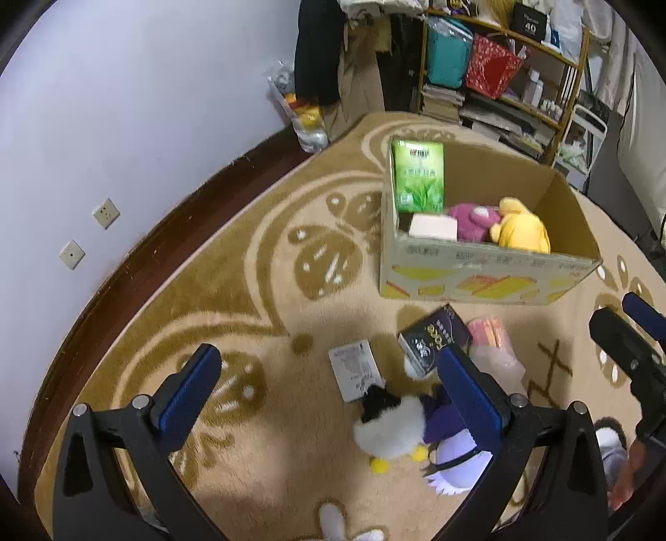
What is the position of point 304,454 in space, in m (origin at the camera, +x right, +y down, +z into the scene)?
(-0.023, 0.164, 0.187)

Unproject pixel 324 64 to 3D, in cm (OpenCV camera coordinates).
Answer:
(-2.0, -82.7, 77.9)

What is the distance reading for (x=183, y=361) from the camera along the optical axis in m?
0.246

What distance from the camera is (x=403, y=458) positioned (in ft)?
0.592

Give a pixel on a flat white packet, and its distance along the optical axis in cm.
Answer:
(356,371), 22.4 cm

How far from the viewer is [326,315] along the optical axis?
265mm

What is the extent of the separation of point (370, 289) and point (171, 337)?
0.788 ft

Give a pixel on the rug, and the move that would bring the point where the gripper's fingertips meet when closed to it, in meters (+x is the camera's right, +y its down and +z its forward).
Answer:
(258,266), offset (-0.087, -0.041, 0.177)

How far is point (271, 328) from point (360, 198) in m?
0.224

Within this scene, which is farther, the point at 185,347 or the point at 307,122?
the point at 307,122

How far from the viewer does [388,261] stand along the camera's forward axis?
0.694 feet

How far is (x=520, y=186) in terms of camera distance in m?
0.259

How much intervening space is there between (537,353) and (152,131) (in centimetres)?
115.8

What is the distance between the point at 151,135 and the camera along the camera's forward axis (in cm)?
66.5

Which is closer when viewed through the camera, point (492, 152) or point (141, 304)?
point (492, 152)

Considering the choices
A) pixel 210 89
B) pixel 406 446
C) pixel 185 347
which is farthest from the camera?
pixel 210 89

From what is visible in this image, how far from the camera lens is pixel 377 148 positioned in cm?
44.6

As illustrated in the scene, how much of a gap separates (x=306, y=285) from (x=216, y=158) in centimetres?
97.2

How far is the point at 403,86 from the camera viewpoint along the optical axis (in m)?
0.947
